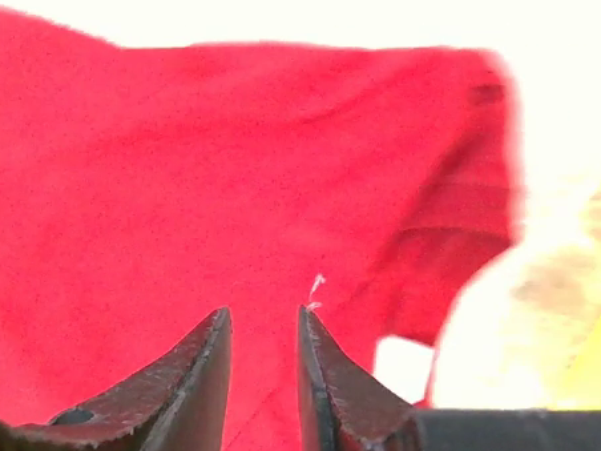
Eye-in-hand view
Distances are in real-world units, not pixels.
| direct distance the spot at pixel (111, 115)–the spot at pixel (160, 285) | 7.6 cm |
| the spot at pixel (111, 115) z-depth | 21.9 cm |
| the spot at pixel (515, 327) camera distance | 24.7 cm |
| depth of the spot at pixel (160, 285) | 23.4 cm |
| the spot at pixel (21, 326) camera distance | 24.1 cm |
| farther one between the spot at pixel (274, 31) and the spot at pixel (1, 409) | The spot at pixel (1, 409) |
